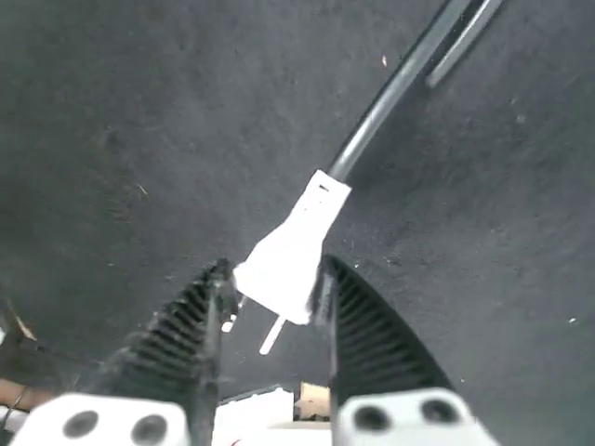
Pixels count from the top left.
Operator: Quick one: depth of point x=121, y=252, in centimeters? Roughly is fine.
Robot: 18 centimeters
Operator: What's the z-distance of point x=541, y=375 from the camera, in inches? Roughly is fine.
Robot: 9 inches
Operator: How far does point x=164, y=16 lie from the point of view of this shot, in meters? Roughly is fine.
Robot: 0.13 meters
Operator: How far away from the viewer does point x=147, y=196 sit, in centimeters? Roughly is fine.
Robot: 16 centimeters
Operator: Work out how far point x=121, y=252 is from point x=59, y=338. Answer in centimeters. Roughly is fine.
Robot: 7 centimeters
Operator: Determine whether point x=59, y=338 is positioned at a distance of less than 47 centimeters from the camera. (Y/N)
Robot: Y
